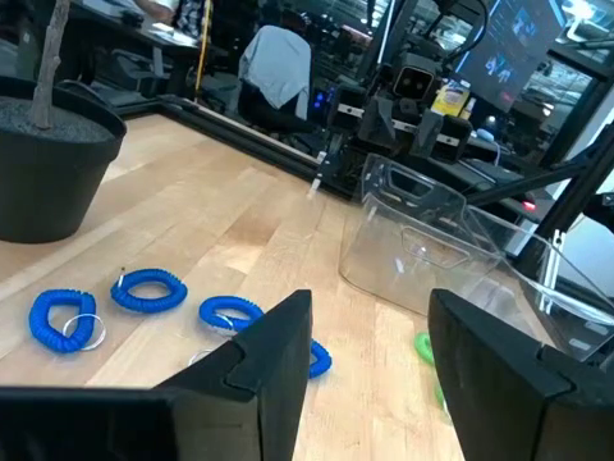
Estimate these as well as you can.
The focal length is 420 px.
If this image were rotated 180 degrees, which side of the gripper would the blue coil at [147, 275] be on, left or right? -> right
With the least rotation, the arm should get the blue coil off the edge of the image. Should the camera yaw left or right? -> right
